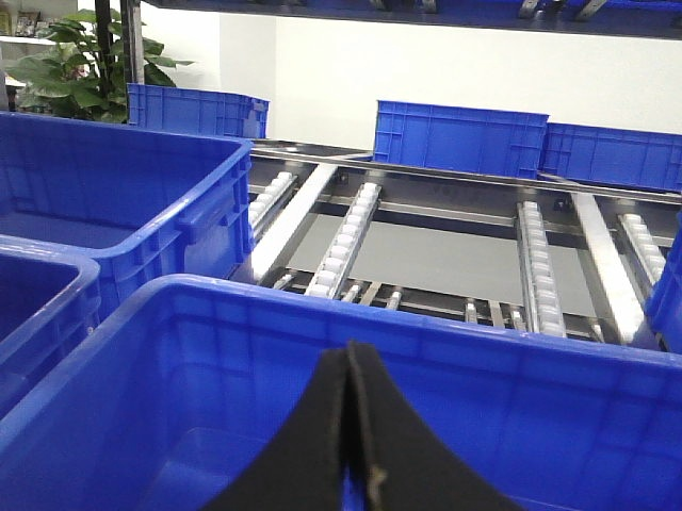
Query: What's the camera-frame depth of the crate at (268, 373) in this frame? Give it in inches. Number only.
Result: 17.1
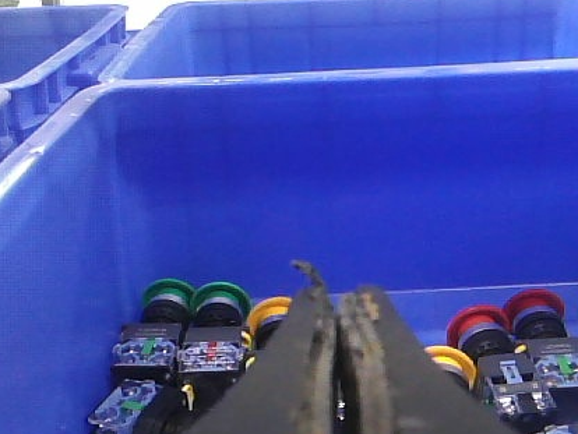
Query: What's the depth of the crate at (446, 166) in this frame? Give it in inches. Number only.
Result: 17.2
